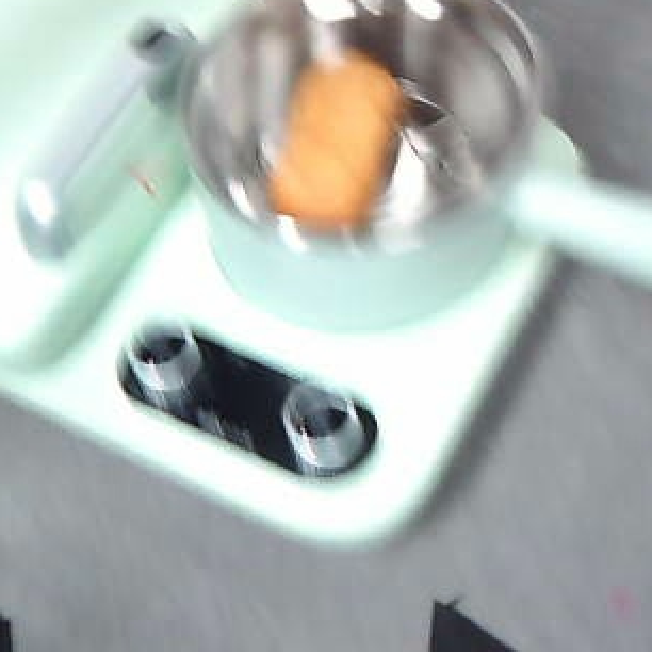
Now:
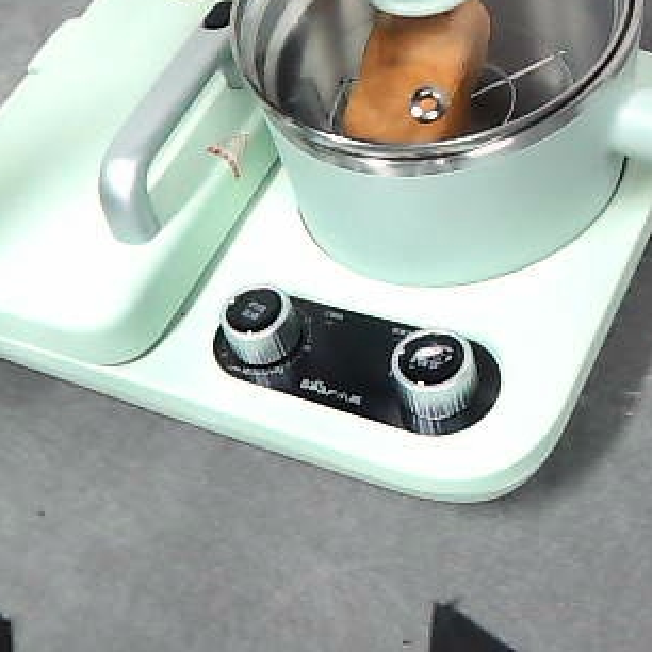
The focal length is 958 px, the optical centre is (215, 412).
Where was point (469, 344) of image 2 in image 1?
[353, 401]
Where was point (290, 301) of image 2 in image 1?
[194, 338]
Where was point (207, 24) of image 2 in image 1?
[133, 40]
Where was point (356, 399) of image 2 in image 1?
[247, 436]
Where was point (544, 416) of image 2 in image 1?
[414, 478]
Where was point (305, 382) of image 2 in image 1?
[200, 411]
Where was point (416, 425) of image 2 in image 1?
[300, 469]
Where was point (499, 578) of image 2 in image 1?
[358, 605]
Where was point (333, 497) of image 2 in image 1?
[217, 513]
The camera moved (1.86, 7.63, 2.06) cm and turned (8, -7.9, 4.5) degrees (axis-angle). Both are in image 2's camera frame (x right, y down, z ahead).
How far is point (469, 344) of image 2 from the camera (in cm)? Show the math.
Match in image 1: (353, 401)
Lens distortion: small
Without the rotation = (353, 401) rotated by (-8, 7.9, -4.5) degrees = (497, 521)
Parallax in y = 521 - 344 = 177 px
Pixels from centre = 521 - 412 = 109 px
Depth = (focal length · move down - pixels from centre · move ahead) / parallax = (958 · 7.63 - 109 · 2.06) / 177 = (7309.54 - 224.54) / 177 = 7085 / 177 = 40.0 cm
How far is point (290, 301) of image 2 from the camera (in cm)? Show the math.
Match in image 1: (194, 338)
Lens distortion: small
Without the rotation = (194, 338) rotated by (-8, 7.9, -4.5) degrees = (326, 469)
Parallax in y = 469 - 301 = 168 px
Pixels from centre = 469 - 412 = 57 px
Depth = (focal length · move down - pixels from centre · move ahead) / parallax = (958 · 7.63 - 57 · 2.06) / 168 = (7309.54 - 117.42) / 168 = 7192.12 / 168 = 42.8 cm
